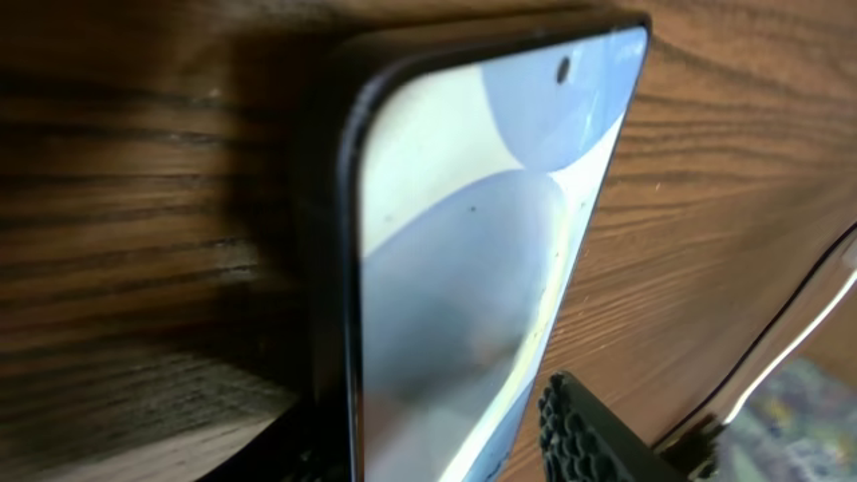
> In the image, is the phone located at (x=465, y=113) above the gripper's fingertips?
yes
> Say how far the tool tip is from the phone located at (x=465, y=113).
6.4 centimetres
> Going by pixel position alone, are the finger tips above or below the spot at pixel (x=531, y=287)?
below
